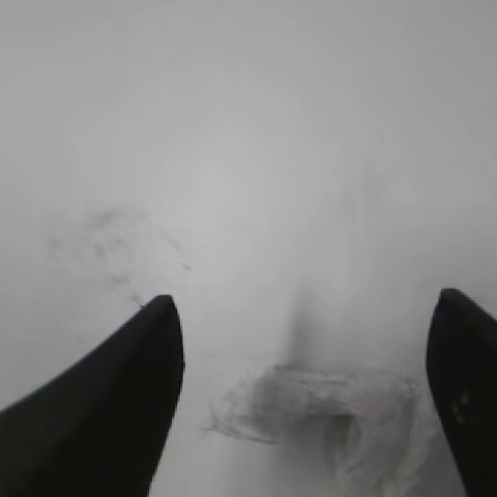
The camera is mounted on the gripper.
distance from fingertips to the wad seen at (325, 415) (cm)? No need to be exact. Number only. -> 9
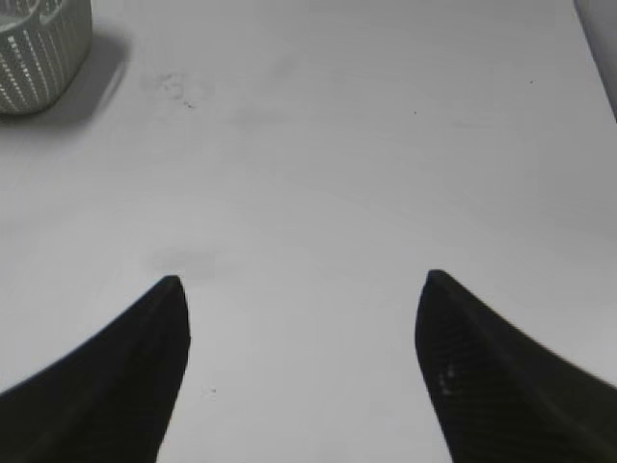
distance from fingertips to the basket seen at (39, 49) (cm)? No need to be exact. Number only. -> 34
